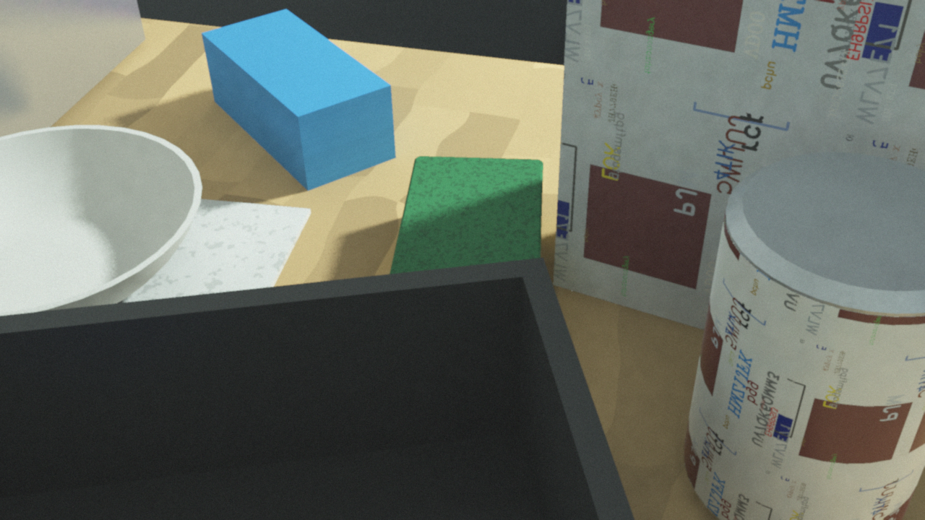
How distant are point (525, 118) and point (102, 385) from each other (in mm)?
292

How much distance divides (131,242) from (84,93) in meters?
0.158

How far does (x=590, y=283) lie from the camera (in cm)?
41.9

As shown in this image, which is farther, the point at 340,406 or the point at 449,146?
the point at 449,146

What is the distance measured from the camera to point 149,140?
46.0 cm

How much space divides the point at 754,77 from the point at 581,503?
0.158 m

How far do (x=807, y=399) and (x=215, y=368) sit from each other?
0.179 metres

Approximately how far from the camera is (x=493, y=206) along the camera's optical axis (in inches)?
16.61

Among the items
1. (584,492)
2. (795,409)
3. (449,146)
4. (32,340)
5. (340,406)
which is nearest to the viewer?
(584,492)

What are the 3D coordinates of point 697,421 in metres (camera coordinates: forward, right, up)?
(0.326, 0.076, -0.052)

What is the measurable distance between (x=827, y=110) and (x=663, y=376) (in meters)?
0.118

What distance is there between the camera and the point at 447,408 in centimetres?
34.7

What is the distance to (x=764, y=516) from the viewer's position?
0.311 meters

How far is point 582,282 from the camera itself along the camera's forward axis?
42.0 cm

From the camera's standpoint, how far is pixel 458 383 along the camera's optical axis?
13.40 inches

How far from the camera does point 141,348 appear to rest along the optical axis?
1.019 feet

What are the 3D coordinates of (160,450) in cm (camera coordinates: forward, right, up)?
(33.9, -10.2, -6.4)

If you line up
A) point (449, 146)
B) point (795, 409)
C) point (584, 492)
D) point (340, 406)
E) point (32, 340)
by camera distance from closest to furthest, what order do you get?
point (584, 492), point (795, 409), point (32, 340), point (340, 406), point (449, 146)

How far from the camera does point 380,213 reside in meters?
0.474

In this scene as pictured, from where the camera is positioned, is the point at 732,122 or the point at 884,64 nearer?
the point at 884,64

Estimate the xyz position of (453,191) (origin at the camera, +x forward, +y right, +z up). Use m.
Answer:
(0.431, -0.004, 0.029)

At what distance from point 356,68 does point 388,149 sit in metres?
0.043

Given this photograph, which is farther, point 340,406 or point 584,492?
point 340,406
